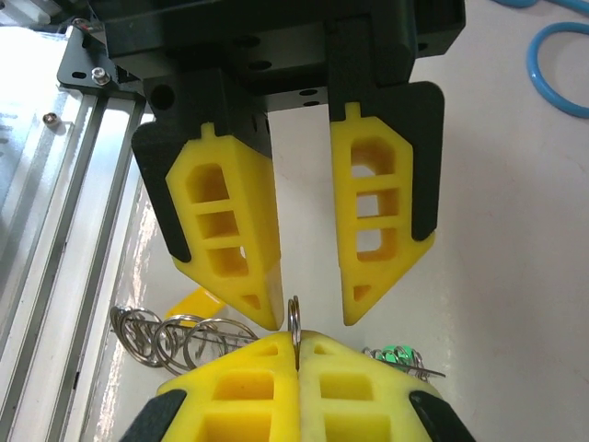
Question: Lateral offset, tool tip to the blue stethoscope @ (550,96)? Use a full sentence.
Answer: For the fingers to line up with the blue stethoscope @ (550,96), the hand should shift 23.8cm right.

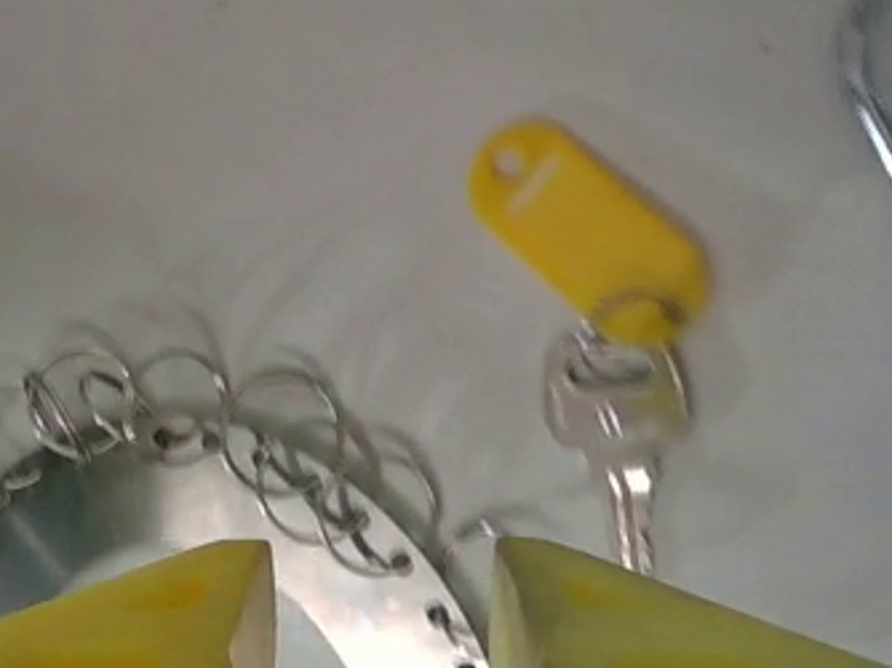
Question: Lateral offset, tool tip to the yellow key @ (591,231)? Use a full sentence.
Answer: For the fingers to line up with the yellow key @ (591,231), the hand should shift 3.7cm right.

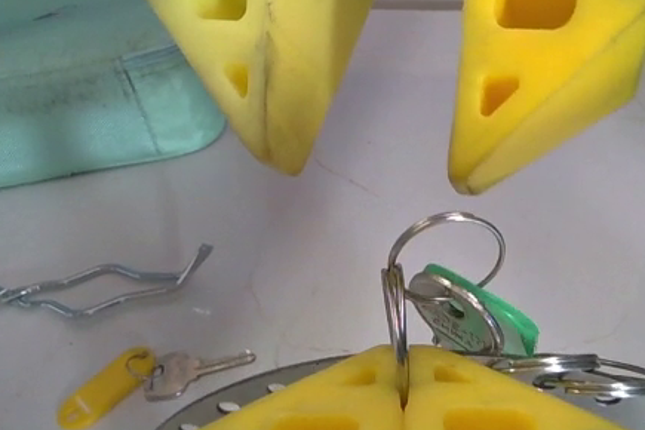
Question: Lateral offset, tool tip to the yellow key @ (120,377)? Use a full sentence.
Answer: For the fingers to line up with the yellow key @ (120,377), the hand should shift 13.9cm left.

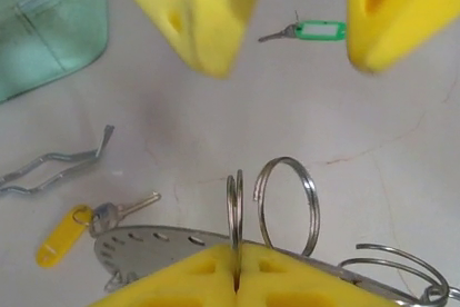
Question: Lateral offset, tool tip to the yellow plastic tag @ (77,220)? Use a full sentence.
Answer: For the fingers to line up with the yellow plastic tag @ (77,220), the hand should shift 11.1cm left.

